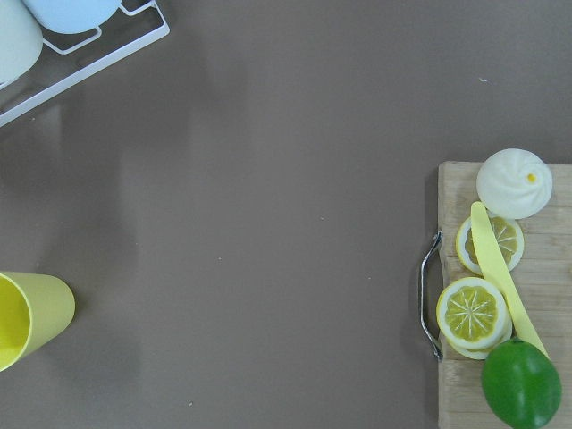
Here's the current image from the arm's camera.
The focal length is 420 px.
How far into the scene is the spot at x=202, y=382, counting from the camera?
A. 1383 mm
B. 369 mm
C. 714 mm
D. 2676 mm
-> B. 369 mm
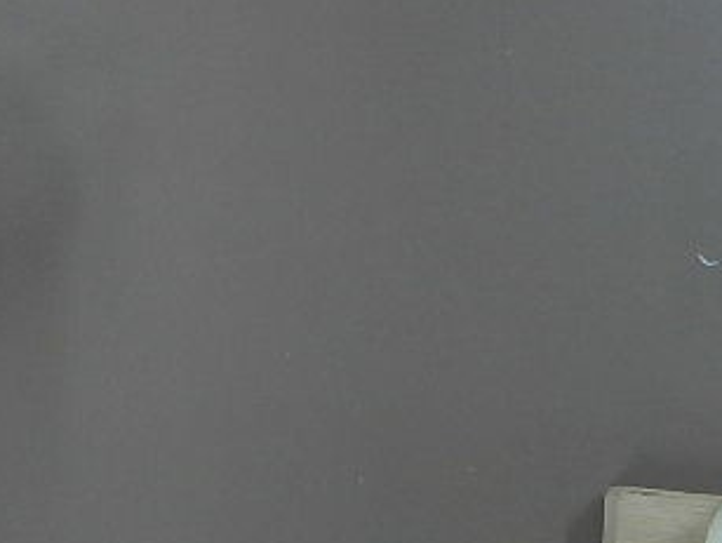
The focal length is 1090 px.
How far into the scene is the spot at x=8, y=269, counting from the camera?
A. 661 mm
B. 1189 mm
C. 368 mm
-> C. 368 mm
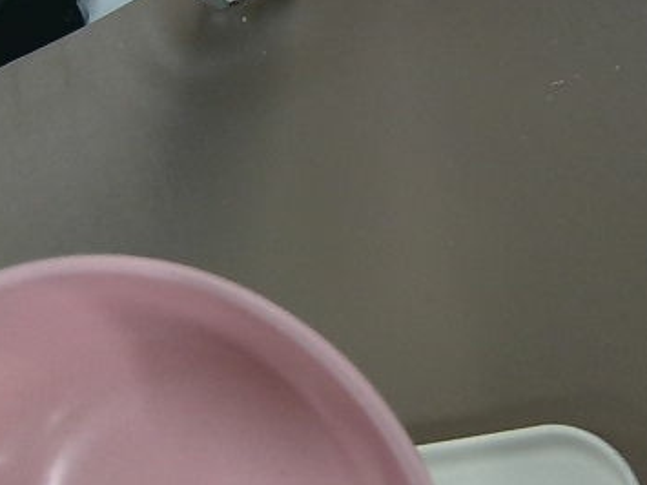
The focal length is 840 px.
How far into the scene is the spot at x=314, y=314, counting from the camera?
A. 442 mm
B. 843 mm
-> A. 442 mm
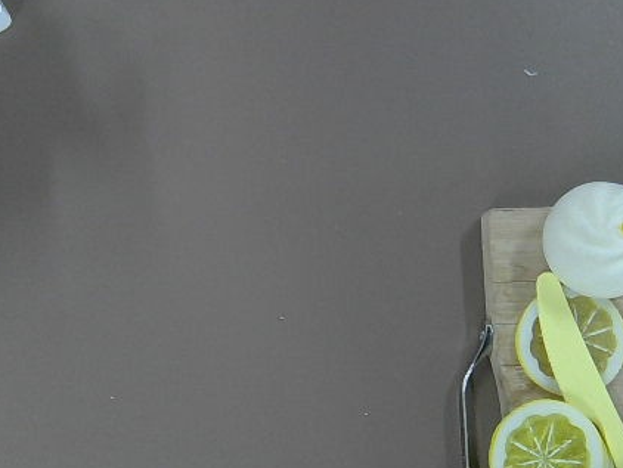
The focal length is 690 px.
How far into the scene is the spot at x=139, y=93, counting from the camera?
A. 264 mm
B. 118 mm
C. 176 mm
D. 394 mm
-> D. 394 mm
